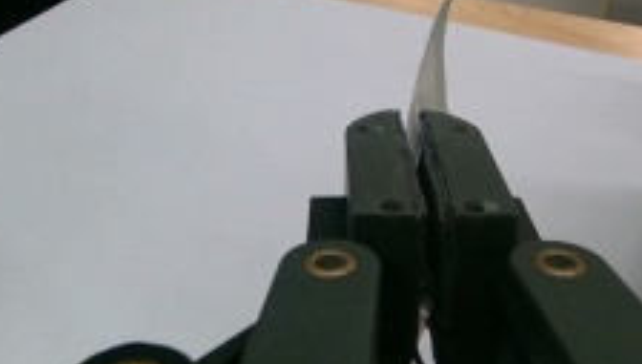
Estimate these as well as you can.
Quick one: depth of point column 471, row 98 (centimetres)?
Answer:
36.0 cm.
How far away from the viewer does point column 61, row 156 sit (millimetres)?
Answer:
341 mm.
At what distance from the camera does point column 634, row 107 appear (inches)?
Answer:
13.6 in.
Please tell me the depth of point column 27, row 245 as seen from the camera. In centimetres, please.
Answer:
29.6 cm.
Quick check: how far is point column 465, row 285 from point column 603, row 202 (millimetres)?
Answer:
244 mm.
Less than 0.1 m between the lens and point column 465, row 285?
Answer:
Yes.
